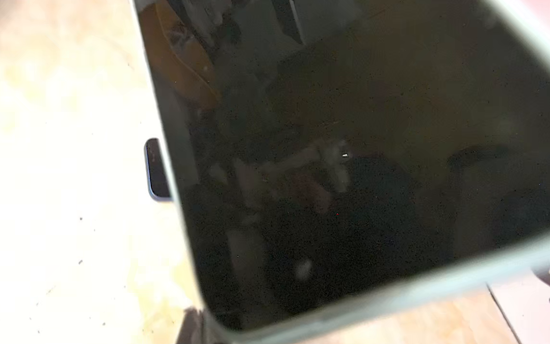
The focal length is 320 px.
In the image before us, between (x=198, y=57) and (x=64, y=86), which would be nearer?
(x=198, y=57)

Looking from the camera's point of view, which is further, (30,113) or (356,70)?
(30,113)

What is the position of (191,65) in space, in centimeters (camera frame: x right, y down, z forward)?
(-2.3, -2.8, 8.5)

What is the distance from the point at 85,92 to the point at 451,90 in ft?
1.252

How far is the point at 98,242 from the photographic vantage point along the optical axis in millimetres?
281

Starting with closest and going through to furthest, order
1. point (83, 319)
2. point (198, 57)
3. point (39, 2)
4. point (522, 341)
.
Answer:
1. point (198, 57)
2. point (83, 319)
3. point (39, 2)
4. point (522, 341)

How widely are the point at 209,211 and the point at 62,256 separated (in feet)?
0.845

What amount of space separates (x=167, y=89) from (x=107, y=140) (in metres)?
0.284

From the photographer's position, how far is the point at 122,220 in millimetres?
303

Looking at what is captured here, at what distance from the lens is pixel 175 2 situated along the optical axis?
91mm

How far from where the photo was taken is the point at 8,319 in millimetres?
221

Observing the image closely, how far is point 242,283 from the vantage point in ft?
0.230

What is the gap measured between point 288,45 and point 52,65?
0.376 metres

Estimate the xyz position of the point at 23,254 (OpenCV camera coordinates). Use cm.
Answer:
(-21.2, 6.6, 24.1)

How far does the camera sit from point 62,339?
0.238 metres

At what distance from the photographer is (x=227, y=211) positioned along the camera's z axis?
0.073 metres

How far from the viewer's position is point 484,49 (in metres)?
0.051

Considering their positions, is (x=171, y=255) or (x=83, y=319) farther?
(x=171, y=255)

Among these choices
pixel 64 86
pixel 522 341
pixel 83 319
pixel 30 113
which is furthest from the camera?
pixel 522 341

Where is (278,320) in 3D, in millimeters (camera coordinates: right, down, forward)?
(0, 26, 66)

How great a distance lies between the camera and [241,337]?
0.227 ft

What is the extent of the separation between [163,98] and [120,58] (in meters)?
0.362

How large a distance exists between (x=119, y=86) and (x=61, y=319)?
24.6 cm
